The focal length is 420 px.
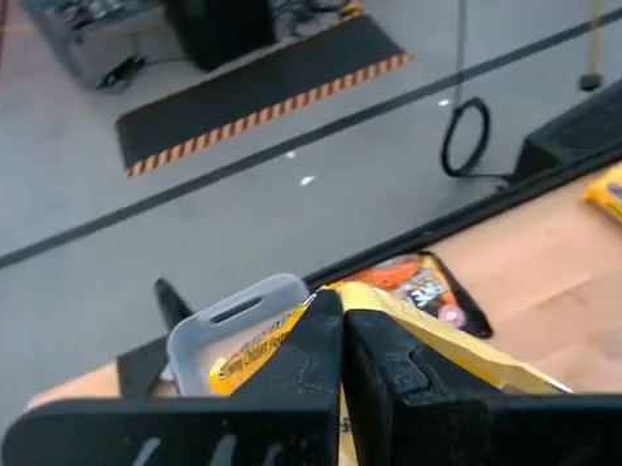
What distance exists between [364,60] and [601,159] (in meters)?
1.801

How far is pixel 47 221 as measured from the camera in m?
1.821

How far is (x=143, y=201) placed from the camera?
1.797 meters

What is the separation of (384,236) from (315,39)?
1347 millimetres

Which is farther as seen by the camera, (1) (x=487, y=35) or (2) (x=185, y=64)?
(2) (x=185, y=64)

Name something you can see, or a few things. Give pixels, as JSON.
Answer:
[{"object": "clear tub", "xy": [239, 333]}]

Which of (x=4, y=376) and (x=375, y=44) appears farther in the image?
(x=375, y=44)

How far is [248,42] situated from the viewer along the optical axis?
227.3cm

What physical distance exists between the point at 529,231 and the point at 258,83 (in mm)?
1904

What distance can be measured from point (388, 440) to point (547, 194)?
0.530 meters

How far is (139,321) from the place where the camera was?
1459mm

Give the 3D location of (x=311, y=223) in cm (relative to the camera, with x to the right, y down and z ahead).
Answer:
(0.1, -3.6, 159.4)

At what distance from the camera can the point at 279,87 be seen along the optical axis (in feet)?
6.906

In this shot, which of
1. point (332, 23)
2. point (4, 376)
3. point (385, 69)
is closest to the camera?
point (4, 376)

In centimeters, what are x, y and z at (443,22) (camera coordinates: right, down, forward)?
(70.3, -111.6, 222.8)

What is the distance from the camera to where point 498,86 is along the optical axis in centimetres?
188.2

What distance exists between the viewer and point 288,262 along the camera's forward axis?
1.509m

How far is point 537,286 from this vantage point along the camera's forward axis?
0.447 meters
